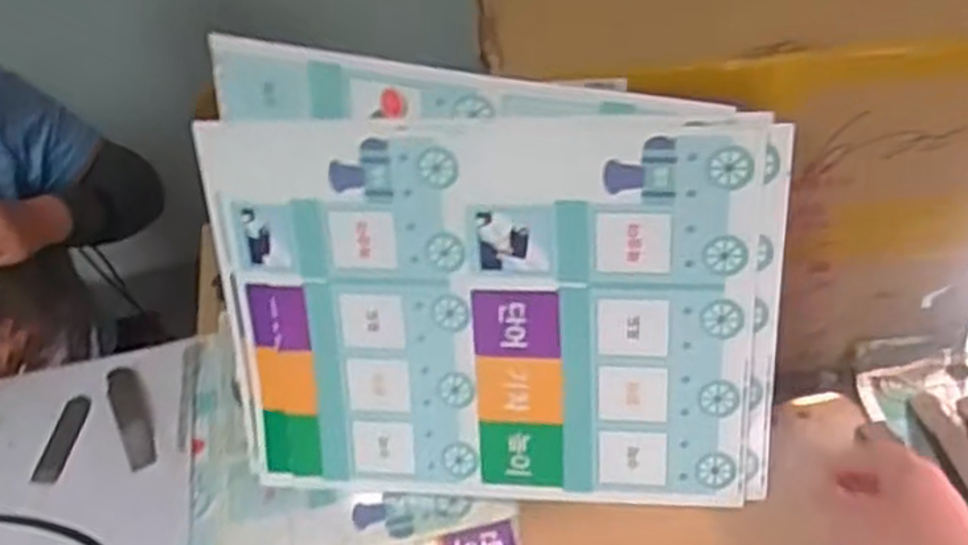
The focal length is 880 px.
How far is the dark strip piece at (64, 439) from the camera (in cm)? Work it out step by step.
Edge pixels: (83, 396), (42, 483)
Real size ≈ 11.4 cm
Size in the image = √((83 - 42)² + (483 - 396)²) = 96 px
Distance = focal length · real size / size in the image = 880 · 11.4 / 96 = 104.5 cm
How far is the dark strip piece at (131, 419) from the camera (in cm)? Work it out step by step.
Edge pixels: (118, 367), (149, 465)
Real size ≈ 12.2 cm
Size in the image = √((149 - 118)² + (465 - 367)²) = 103 px
Distance = focal length · real size / size in the image = 880 · 12.2 / 103 = 104.2 cm
